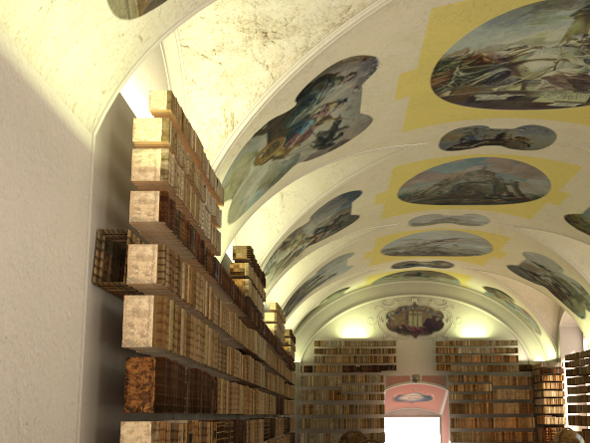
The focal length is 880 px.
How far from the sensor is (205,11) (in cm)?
1093

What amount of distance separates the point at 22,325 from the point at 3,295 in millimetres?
399

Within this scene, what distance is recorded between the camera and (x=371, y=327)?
37.2m

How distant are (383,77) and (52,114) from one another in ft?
26.3

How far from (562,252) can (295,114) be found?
619 inches

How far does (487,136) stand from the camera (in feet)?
60.0

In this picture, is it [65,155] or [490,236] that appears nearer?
[65,155]

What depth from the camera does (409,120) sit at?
16.5 metres

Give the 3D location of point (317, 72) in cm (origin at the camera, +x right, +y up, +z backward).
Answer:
(32, 208, -1236)

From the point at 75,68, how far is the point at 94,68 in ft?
1.15

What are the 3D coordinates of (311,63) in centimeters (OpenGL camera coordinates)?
(23, 213, -1193)

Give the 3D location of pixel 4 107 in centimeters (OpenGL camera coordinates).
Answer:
(-182, 72, -569)

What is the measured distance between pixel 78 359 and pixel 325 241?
56.7ft

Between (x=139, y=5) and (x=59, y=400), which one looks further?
(x=139, y=5)

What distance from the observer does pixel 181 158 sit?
8.98m

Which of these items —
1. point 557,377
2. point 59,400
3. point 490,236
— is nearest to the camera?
point 59,400

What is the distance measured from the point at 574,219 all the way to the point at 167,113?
17.0 metres

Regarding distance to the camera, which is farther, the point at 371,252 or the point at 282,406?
the point at 371,252

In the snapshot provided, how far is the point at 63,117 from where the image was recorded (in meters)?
6.90

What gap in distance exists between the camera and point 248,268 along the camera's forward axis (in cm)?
1594

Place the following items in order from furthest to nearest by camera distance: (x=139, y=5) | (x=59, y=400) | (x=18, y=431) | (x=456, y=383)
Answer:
(x=456, y=383) > (x=139, y=5) > (x=59, y=400) > (x=18, y=431)

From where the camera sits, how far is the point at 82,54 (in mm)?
6970

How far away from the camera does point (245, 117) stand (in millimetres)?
12095
